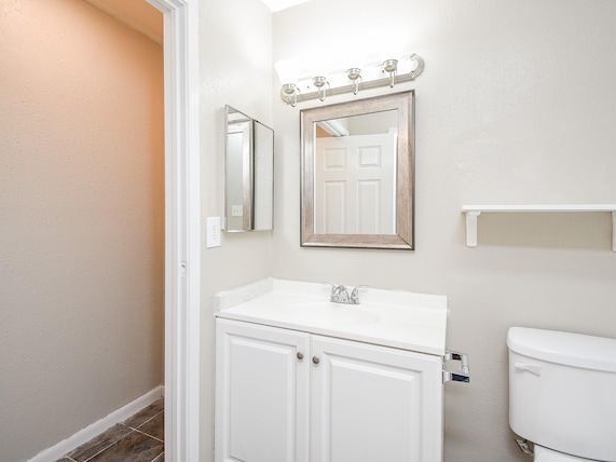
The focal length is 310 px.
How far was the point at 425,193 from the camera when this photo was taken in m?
1.44

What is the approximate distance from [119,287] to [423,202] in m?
1.76

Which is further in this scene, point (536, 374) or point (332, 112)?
point (332, 112)

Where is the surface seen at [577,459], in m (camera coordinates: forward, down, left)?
(1.05, 0.75, -0.89)

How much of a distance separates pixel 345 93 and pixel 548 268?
1.18 meters

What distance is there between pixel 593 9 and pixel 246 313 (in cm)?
178

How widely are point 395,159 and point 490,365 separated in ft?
3.24

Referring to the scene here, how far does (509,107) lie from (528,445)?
135 centimetres

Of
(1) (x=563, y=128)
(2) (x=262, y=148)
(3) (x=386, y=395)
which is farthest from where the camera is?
(2) (x=262, y=148)

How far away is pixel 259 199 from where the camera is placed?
1564mm

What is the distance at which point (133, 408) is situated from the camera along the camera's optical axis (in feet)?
6.22

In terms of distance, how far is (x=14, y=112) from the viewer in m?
1.34

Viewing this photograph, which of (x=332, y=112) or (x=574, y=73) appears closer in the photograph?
(x=574, y=73)

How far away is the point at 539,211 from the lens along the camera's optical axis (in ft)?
3.91

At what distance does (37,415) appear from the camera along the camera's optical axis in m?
1.43

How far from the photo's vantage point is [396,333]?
112cm

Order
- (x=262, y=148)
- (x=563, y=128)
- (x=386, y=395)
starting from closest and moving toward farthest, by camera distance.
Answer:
1. (x=386, y=395)
2. (x=563, y=128)
3. (x=262, y=148)

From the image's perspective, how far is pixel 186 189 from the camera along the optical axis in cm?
118

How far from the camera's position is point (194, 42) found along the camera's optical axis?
1.22 metres

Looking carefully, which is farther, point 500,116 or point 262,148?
point 262,148

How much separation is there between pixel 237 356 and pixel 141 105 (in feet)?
5.33

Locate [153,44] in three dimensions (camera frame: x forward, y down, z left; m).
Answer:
(1.96, -1.19, 0.99)

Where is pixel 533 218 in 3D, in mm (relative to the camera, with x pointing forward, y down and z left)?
(1271, -50, -899)
